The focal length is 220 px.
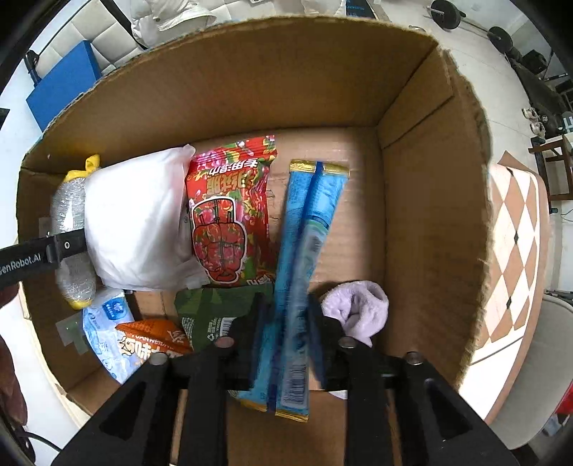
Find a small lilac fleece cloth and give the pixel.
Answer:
(358, 312)

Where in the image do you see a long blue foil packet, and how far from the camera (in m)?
[304,244], 0.114 m

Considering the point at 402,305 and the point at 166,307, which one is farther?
the point at 166,307

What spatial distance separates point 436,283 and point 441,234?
2.5cm

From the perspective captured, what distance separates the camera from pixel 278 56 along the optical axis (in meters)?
0.07

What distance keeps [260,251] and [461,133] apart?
0.400ft

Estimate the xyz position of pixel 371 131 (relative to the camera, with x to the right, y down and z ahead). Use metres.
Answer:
(0.061, -0.079, 0.137)

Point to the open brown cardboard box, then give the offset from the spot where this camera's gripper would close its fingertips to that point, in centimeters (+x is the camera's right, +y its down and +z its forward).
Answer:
(229, 90), offset (-3.1, -11.6, -3.6)

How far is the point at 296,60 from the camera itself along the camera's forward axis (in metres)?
0.07

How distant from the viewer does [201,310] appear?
129mm

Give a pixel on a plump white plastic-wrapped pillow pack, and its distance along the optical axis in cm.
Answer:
[136, 222], 11.2 cm

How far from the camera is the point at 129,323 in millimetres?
137

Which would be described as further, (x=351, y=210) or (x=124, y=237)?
(x=351, y=210)

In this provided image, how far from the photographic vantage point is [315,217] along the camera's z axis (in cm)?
11.7

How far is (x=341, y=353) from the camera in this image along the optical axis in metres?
0.07

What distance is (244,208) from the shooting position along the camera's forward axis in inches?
4.68

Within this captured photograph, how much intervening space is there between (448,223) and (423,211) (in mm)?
22

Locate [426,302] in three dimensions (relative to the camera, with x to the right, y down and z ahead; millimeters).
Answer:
(77, 34, 101)

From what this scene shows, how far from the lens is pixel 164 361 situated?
62mm

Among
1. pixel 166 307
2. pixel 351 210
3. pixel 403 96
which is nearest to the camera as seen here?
pixel 403 96

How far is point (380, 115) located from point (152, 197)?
15.4 cm

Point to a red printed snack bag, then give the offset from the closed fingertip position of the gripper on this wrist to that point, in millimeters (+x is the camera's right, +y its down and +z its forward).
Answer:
(229, 212), offset (-34, -53, -8)
